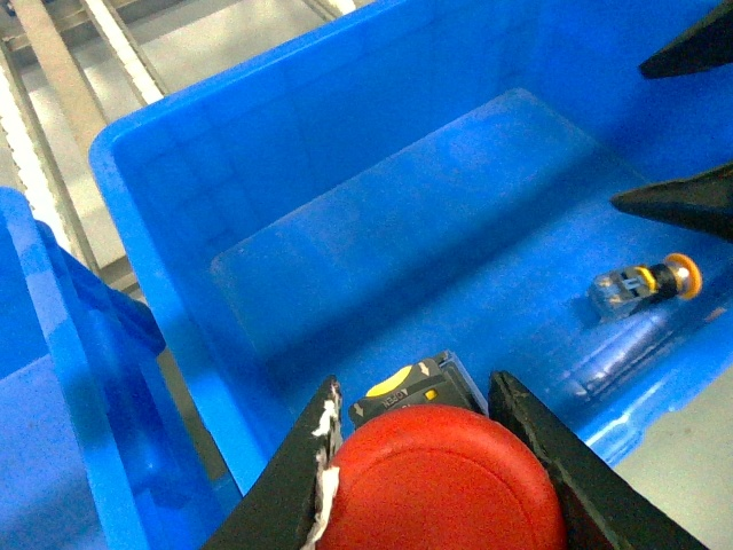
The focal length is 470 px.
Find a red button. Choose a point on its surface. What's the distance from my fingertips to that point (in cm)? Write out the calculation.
Where the fingertips would meet: pixel (416, 392), depth ~ 10.0 cm
Red button: pixel (436, 478), depth ~ 6.8 cm
Forward = object depth - fingertip depth = 6.8 - 10.0 = -3.2 cm
Right of the fingertips ~ 0.0 cm
Down from the fingertips ~ 0.5 cm
Distance = sqrt(forward**2 + right**2 + down**2) = sqrt((-3.2)**2 + 0.0**2 + 0.5**2) = 3.2 cm
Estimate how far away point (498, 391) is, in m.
0.09
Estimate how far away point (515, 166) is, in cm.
46.8
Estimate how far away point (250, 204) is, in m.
0.41
